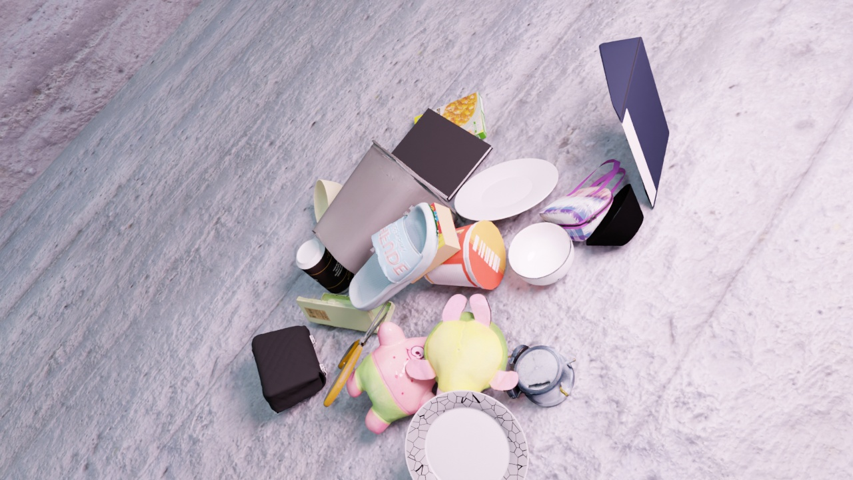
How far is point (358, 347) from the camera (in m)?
1.08
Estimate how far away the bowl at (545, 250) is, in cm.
107.1
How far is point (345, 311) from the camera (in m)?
1.19
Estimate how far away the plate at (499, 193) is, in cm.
119.4
